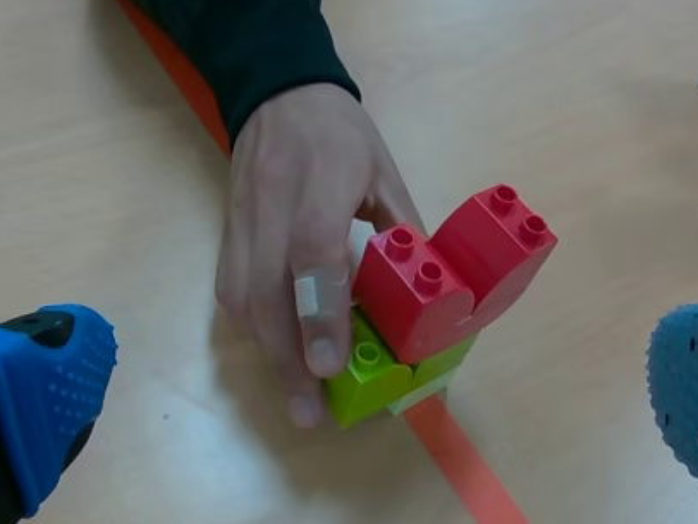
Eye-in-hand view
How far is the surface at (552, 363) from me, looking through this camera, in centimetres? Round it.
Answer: Approximately 32 centimetres
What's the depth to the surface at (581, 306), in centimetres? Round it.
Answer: Approximately 34 centimetres
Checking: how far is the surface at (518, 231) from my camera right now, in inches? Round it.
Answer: Approximately 9 inches
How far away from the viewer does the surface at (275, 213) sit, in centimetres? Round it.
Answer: Approximately 26 centimetres
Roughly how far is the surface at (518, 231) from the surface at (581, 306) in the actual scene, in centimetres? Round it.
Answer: Approximately 13 centimetres
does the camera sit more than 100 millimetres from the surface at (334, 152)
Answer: Yes
